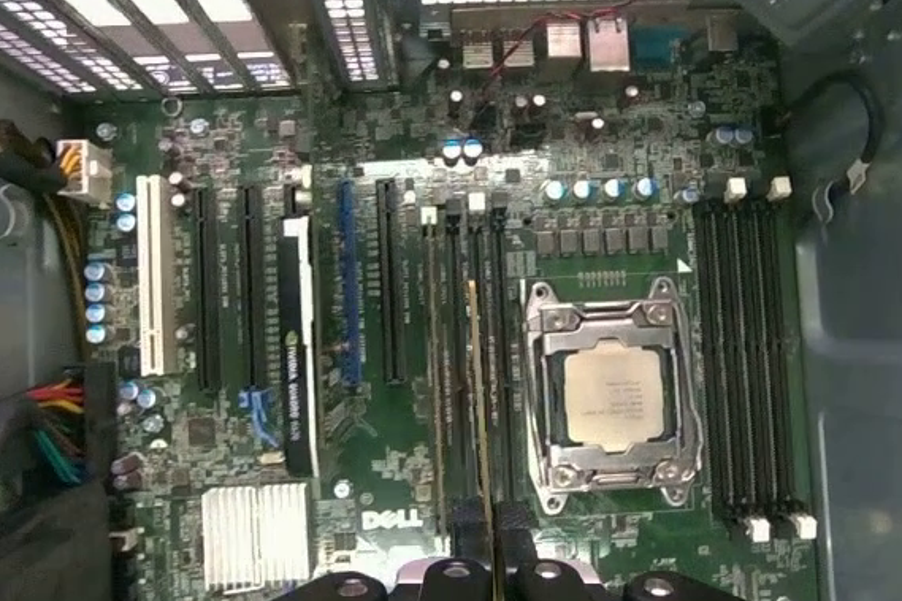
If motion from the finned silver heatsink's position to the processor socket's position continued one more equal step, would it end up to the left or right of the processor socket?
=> right
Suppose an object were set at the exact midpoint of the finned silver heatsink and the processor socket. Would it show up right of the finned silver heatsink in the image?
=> yes
